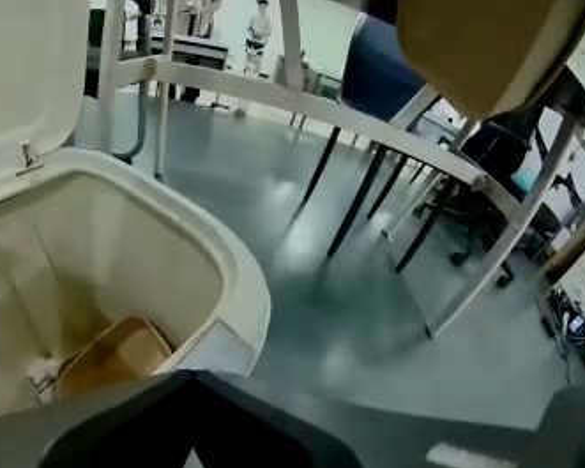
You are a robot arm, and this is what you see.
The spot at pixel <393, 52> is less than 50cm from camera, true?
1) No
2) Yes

1

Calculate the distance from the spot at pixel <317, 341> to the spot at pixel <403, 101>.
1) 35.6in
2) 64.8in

1

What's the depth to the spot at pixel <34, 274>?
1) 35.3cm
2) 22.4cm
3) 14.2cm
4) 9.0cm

2

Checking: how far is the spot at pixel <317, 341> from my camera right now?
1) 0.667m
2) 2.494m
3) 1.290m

1

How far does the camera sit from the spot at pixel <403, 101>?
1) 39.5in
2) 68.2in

1

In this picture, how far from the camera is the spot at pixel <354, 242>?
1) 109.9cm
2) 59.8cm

1

